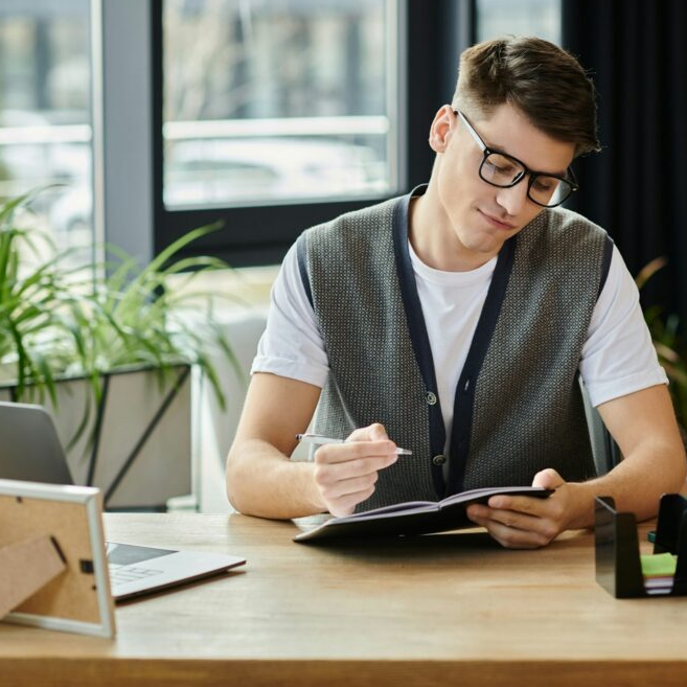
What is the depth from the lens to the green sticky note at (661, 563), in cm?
219.1
